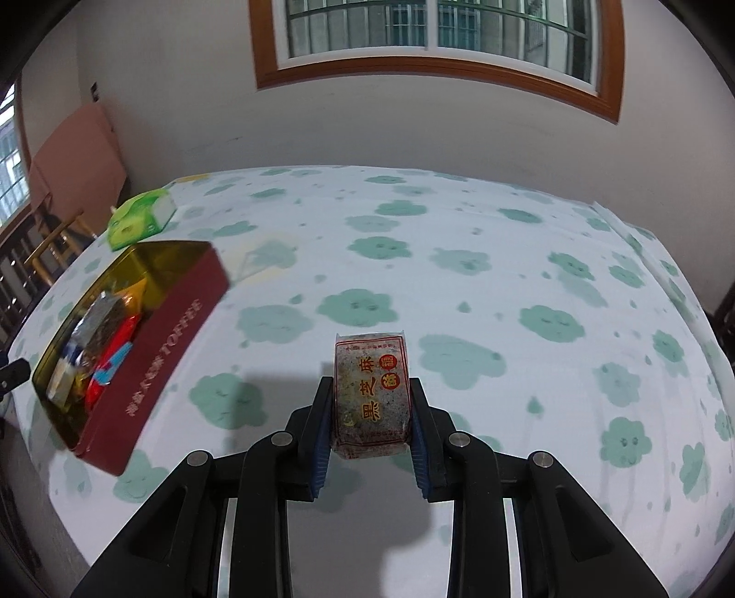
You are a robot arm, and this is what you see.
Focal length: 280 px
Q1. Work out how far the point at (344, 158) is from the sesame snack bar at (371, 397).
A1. approx. 118 centimetres

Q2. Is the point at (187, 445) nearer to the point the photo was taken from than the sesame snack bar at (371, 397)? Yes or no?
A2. no

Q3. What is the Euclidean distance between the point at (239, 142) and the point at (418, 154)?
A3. approx. 85 centimetres

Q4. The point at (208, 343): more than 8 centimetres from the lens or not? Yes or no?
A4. yes

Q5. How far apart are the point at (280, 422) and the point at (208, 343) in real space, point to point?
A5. approx. 8 centimetres

